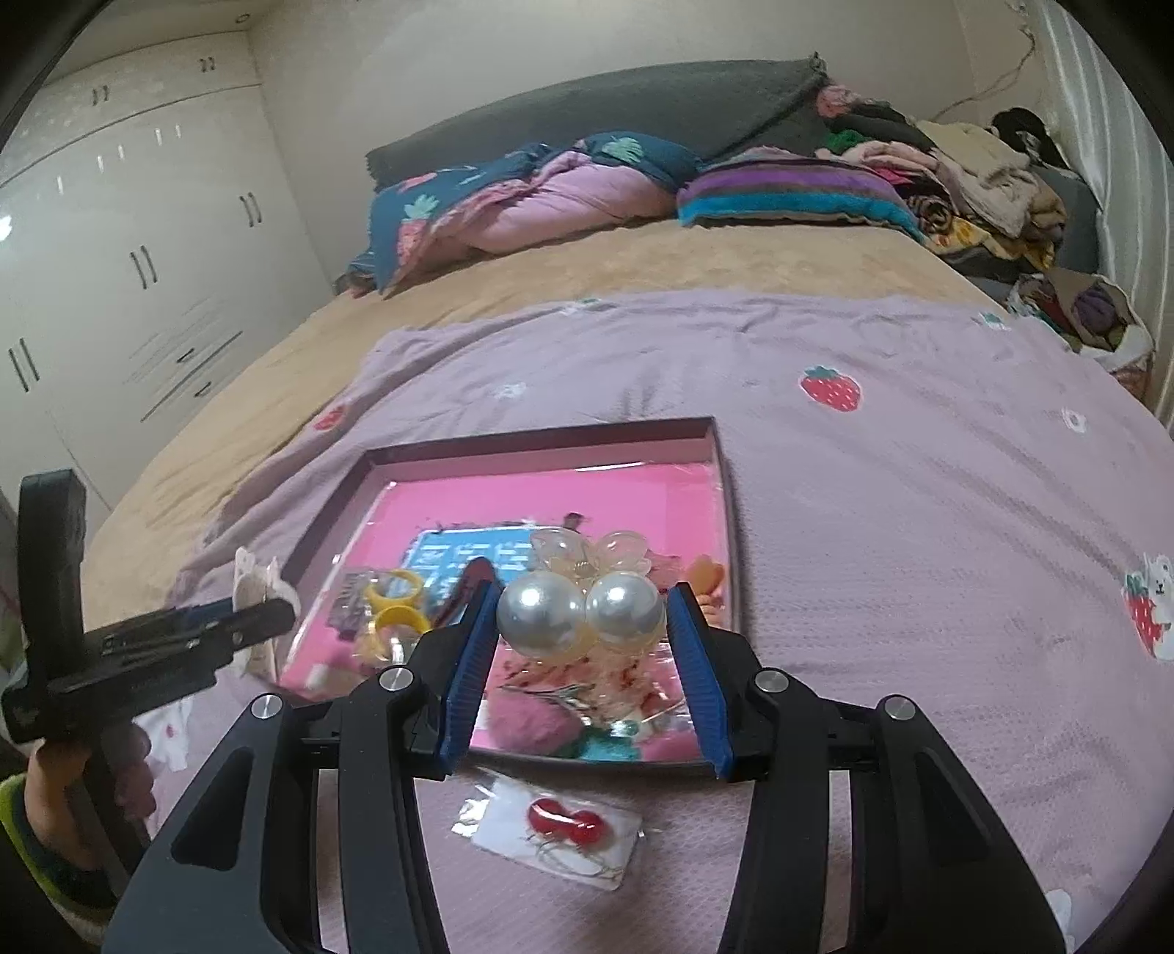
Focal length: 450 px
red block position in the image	no red block in this image
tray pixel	(x=723, y=500)
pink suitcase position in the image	not in frame
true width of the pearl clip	4.0 centimetres
